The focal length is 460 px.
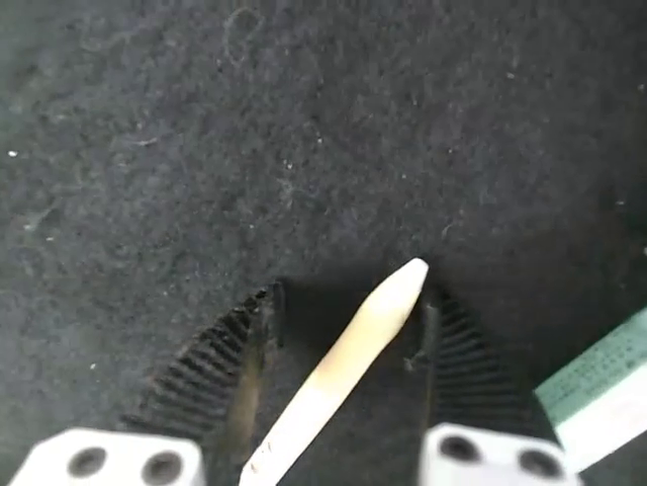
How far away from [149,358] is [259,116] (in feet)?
0.26

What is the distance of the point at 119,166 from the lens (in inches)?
4.48

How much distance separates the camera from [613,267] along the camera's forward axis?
0.384 feet

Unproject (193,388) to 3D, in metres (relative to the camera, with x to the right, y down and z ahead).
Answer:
(-0.025, 0.031, 0.093)

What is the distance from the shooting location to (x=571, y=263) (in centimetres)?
11.7

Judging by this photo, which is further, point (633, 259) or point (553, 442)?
point (633, 259)

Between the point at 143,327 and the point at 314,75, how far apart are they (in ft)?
0.28

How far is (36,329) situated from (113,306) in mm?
26

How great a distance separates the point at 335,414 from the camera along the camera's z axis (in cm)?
14.1

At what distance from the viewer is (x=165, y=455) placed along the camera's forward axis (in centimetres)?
7.6

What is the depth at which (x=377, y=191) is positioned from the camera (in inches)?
4.42

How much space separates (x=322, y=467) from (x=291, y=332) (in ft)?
0.17

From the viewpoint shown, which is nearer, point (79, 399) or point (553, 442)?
point (553, 442)

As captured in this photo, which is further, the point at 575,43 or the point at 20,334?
the point at 20,334

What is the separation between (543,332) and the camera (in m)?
0.13

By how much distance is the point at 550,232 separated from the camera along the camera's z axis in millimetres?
114

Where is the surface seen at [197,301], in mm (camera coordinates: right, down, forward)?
(-33, 18, 127)
